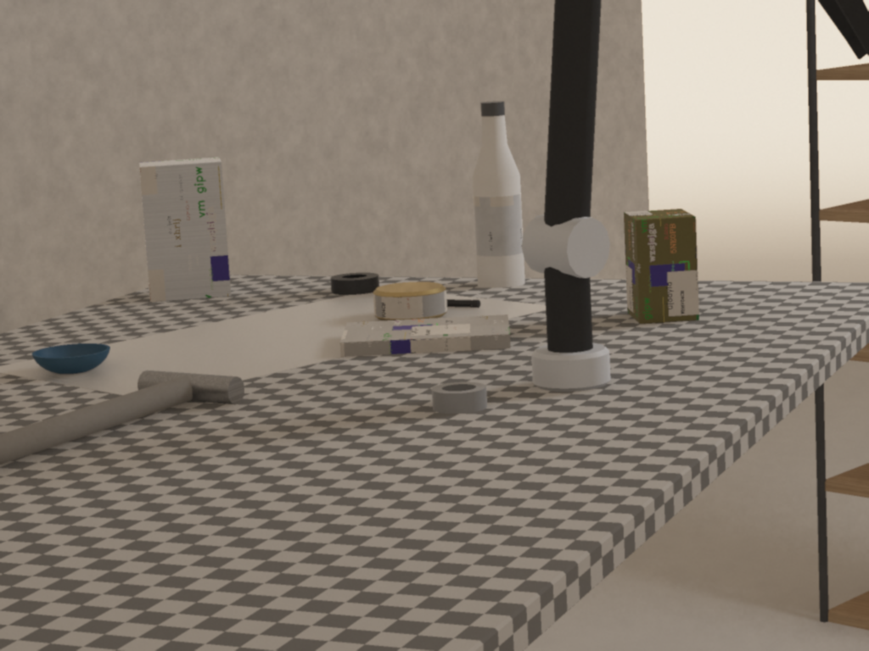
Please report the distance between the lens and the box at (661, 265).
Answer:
2.26 m
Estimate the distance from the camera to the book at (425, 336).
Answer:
2.19 m
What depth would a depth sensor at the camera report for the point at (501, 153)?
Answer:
2.56 m
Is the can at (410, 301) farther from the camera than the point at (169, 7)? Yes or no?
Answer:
no
